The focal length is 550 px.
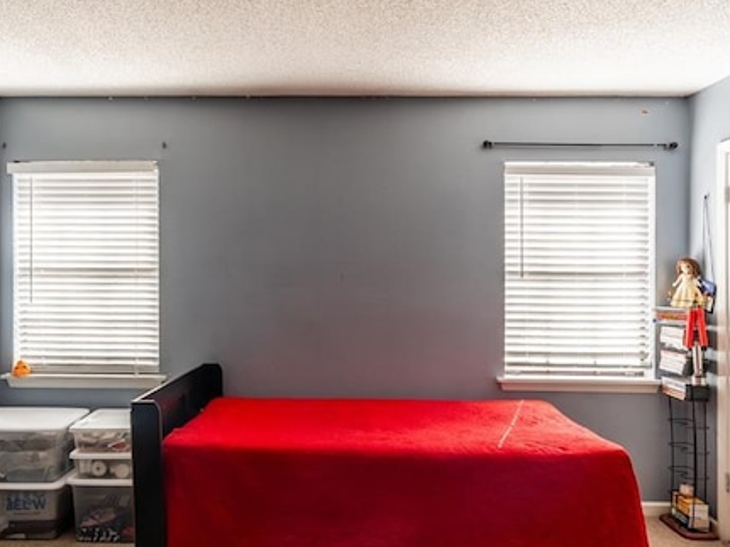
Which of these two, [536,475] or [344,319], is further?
[344,319]

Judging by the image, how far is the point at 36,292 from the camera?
3465 millimetres

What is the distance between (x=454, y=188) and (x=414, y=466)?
186cm

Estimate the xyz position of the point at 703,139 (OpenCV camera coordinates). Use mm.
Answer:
(2021, -793, 3409)

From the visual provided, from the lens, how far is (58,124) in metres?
3.49

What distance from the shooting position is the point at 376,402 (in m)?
3.17

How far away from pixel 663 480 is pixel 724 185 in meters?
1.80

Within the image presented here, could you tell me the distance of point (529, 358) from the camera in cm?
348

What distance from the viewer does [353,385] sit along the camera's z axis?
3436mm

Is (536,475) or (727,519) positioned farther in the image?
(727,519)

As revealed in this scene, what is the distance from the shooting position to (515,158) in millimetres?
3508

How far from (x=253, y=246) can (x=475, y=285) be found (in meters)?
1.42

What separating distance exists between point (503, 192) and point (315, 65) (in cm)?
137

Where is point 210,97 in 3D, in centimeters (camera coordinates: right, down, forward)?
(-98, -111, 351)

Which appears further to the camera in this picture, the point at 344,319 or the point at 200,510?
the point at 344,319

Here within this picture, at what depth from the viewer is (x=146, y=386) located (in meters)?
3.41

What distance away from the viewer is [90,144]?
3488 mm

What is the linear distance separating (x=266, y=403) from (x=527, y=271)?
179 cm

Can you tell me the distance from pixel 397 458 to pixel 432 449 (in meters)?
0.16

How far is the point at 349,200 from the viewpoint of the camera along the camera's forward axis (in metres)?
3.48

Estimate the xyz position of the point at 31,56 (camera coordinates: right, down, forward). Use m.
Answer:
(-1.75, -1.13, 2.89)
